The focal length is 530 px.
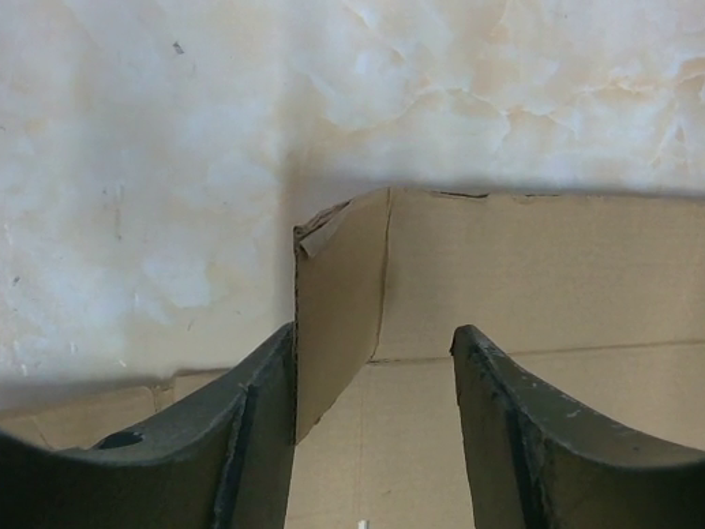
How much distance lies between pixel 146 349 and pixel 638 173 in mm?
183

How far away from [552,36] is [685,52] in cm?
5.7

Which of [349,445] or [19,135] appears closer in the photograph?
[19,135]

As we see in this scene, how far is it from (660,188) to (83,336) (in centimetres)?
20.7

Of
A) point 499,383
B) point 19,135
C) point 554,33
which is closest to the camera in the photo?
point 499,383

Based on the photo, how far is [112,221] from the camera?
0.157m

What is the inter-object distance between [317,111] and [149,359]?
0.300 ft

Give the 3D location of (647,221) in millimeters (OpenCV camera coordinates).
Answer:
(113, -16, 197)

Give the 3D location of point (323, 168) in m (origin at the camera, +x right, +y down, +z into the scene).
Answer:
(-0.009, -0.030, 0.168)

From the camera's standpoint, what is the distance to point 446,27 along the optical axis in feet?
0.553

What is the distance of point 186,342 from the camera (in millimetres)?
167

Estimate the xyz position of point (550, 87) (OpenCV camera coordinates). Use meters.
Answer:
(0.068, -0.061, 0.180)

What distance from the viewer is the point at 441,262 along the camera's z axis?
0.590 feet

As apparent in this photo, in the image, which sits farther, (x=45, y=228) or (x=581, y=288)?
(x=581, y=288)

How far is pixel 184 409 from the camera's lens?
90 millimetres

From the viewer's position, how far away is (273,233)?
0.550ft

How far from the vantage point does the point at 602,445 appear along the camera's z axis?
0.068 m

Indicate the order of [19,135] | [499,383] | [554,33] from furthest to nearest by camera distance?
1. [554,33]
2. [19,135]
3. [499,383]

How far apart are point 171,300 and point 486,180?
0.359 ft

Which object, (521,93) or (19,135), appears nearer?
(19,135)

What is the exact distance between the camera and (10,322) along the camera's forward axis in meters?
0.155

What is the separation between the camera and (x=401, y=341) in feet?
0.596

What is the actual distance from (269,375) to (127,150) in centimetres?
8.6
